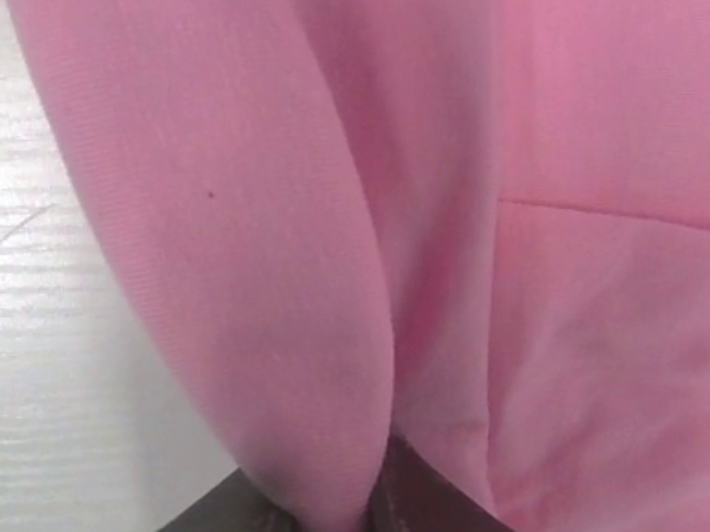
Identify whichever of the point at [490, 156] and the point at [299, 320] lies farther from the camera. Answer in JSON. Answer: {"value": "point at [490, 156]"}
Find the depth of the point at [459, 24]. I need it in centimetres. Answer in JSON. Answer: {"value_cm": 14.0}
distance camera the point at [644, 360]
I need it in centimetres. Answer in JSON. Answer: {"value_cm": 16.2}
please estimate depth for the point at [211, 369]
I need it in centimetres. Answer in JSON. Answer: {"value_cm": 12.4}
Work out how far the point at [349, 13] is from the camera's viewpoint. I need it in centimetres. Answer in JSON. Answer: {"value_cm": 13.8}
